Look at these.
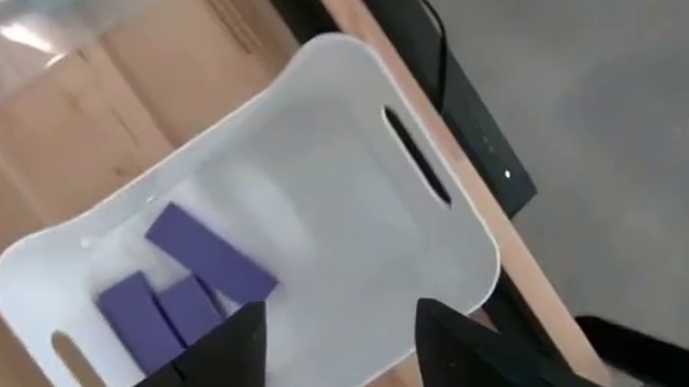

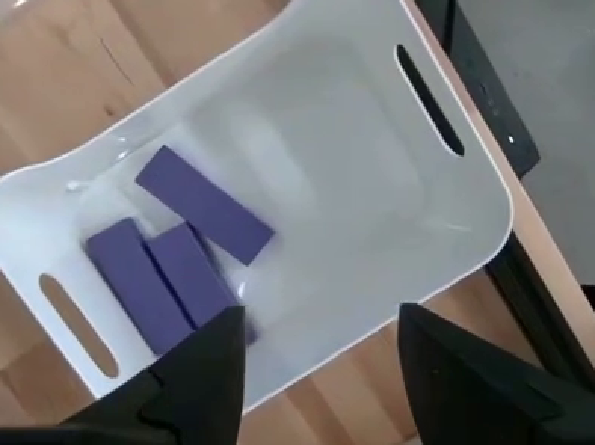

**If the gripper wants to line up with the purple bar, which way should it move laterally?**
left

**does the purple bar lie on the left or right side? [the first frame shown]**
left

